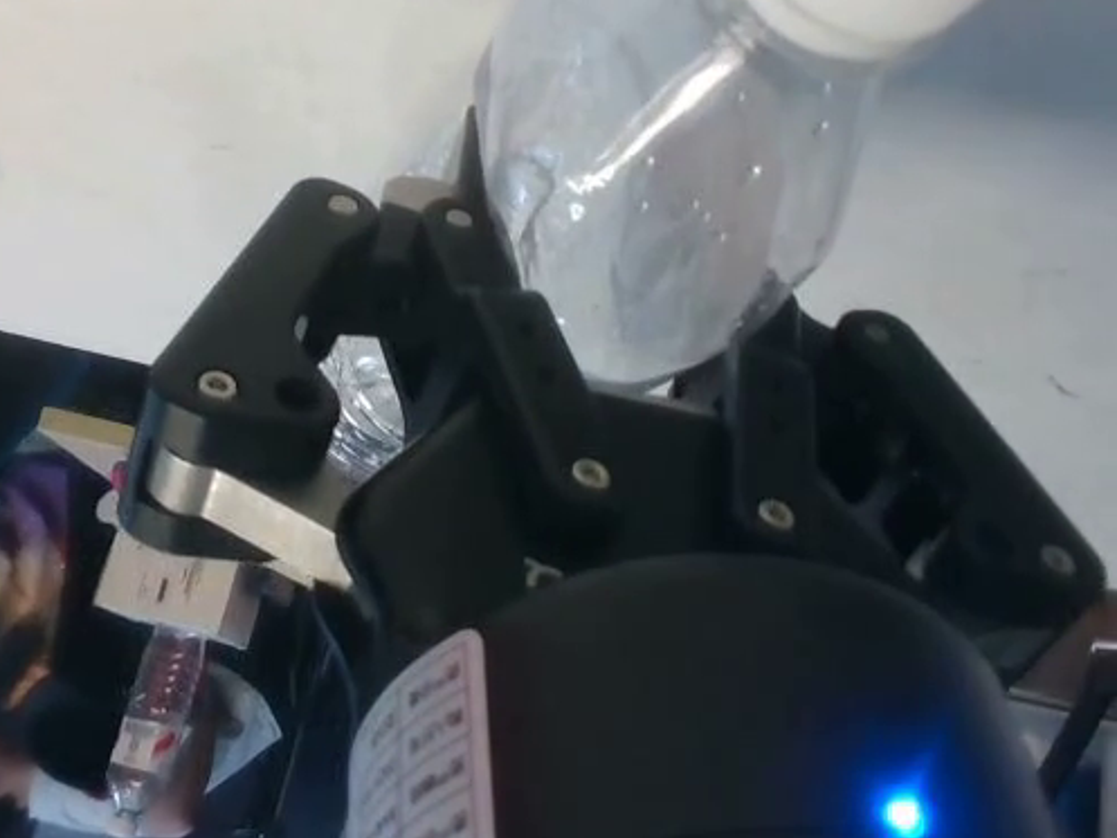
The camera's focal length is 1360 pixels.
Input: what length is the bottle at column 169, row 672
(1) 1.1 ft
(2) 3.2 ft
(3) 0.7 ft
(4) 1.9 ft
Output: (3)
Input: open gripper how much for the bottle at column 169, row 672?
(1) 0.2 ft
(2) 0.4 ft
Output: (1)
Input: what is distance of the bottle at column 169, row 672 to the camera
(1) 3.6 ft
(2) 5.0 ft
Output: (2)
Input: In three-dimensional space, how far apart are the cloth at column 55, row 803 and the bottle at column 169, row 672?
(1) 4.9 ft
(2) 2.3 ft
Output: (1)
